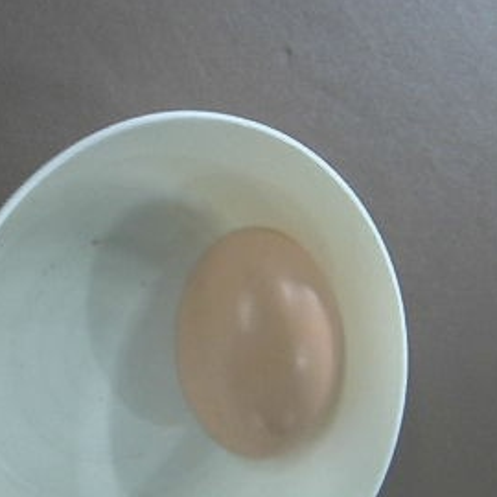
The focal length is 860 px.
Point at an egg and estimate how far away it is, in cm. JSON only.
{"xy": [258, 332], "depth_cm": 21.0}
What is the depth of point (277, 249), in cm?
21.8
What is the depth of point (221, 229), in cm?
23.5
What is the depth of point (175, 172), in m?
0.221
